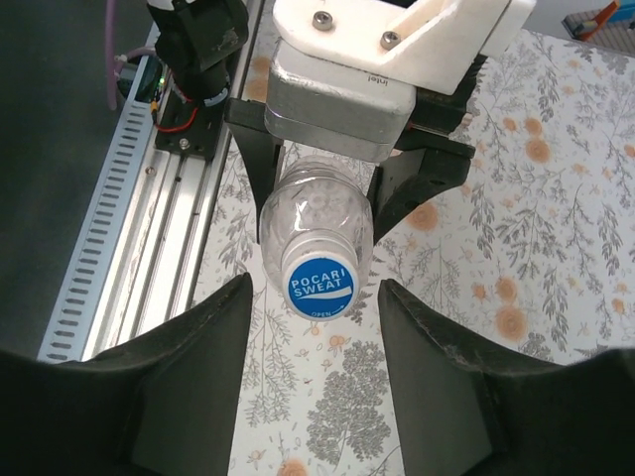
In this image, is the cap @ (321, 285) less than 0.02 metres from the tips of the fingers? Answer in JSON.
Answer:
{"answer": true}
